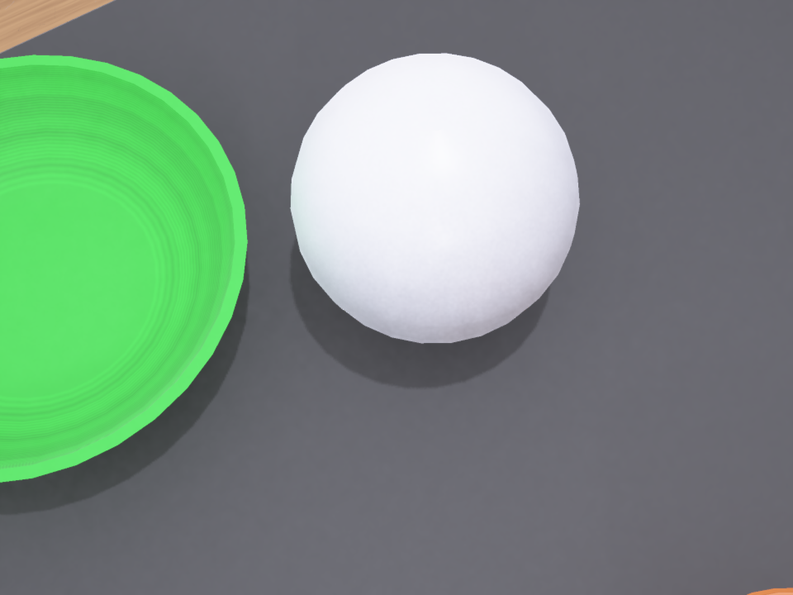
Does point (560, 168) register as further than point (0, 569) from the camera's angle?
No

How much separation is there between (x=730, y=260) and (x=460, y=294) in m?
0.092

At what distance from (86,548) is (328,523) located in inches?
2.29

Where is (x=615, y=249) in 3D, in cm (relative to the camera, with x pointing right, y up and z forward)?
(5.8, 1.3, 29.8)

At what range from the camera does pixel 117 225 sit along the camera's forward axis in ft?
0.982

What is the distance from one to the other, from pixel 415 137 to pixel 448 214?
0.018 m

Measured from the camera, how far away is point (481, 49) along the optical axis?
0.324m

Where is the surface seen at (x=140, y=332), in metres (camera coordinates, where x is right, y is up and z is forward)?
(-0.065, -0.009, 0.287)

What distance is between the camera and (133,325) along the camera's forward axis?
288mm

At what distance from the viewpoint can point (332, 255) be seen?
24.6cm

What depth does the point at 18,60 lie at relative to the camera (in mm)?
295

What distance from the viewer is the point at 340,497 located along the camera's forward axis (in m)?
0.274

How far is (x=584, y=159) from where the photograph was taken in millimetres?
309

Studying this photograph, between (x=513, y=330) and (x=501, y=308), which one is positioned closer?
(x=501, y=308)

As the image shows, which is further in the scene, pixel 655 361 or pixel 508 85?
pixel 655 361

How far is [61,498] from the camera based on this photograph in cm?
27.5
